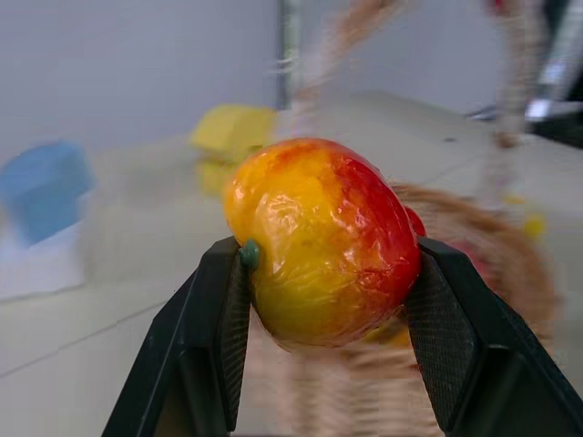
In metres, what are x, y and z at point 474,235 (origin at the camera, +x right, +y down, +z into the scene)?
(0.136, 0.012, 0.266)

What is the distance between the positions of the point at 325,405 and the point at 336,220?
136 mm

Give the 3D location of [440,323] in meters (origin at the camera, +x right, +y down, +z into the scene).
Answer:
(0.031, 0.021, 0.073)

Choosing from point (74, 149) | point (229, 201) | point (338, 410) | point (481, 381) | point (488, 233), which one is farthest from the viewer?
point (74, 149)

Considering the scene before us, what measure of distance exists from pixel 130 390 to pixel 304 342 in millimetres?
39

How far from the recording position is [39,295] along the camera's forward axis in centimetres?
32.1

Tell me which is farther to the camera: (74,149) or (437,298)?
(74,149)

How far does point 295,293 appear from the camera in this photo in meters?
0.08

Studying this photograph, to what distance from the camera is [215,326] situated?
0.06 m

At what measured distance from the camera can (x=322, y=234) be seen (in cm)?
7.7

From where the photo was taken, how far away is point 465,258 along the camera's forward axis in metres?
0.08

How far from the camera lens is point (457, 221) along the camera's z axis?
0.28 m

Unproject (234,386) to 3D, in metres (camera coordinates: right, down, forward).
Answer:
(-0.012, 0.034, 0.072)

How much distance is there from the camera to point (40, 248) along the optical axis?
331mm

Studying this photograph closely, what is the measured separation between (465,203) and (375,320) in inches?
9.08

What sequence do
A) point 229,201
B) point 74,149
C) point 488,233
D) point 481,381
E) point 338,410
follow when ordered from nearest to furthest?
point 481,381 < point 229,201 < point 338,410 < point 488,233 < point 74,149

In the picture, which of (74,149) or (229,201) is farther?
(74,149)

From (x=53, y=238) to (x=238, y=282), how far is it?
355 mm

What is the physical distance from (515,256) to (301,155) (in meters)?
0.21

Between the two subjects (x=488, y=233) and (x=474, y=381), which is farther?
(x=488, y=233)

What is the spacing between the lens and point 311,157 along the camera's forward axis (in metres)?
0.09

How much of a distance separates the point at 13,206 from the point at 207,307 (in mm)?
358

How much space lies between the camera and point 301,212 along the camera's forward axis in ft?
0.26
